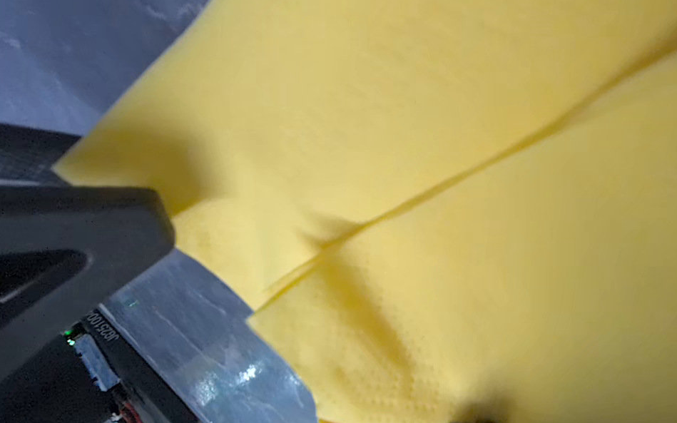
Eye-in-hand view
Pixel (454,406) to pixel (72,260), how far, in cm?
approx 8.5 centimetres
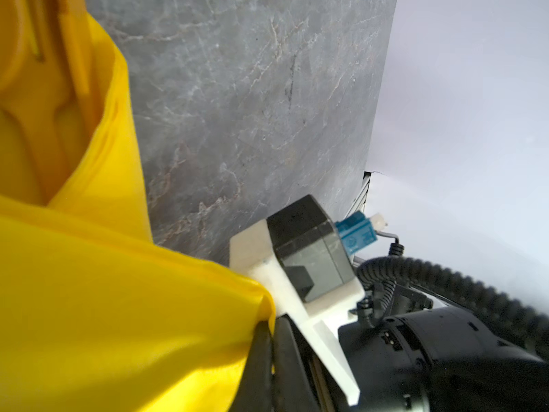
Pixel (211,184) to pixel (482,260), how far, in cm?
approx 68.8 centimetres
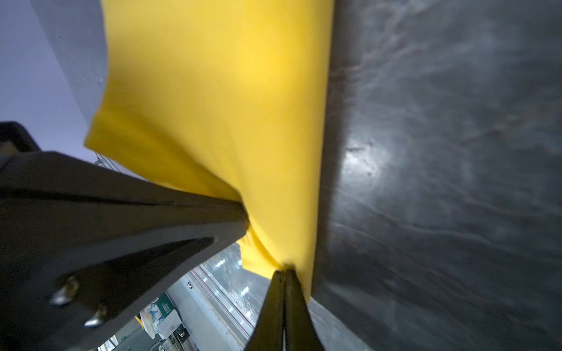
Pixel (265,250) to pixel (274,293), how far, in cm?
approx 2.3 centimetres
